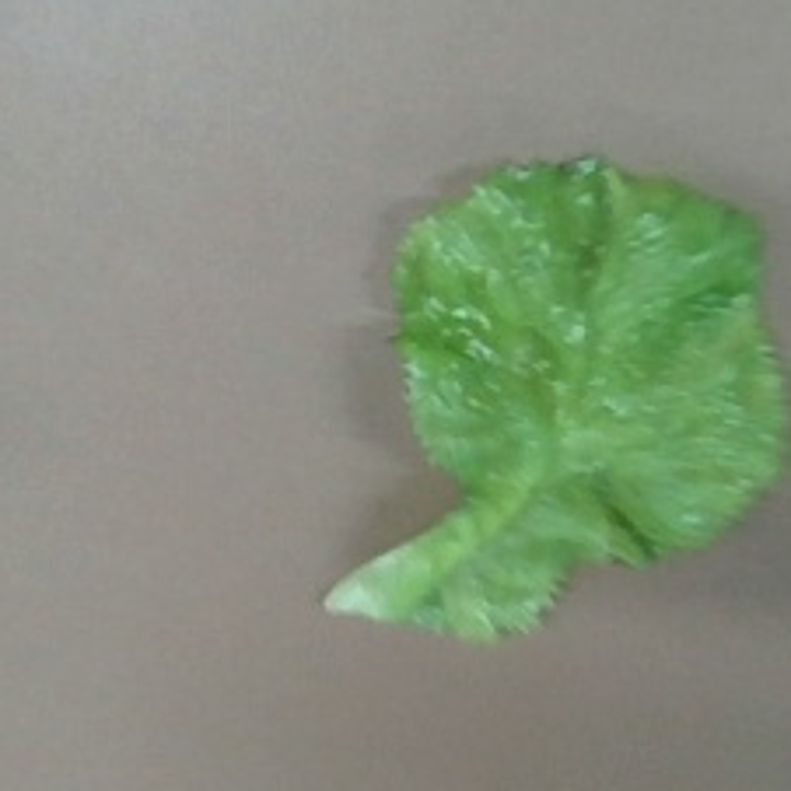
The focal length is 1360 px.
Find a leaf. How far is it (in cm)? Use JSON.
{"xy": [593, 383], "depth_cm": 40.2}
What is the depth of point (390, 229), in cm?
41.0
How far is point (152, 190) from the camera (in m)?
0.410
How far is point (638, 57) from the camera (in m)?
0.393
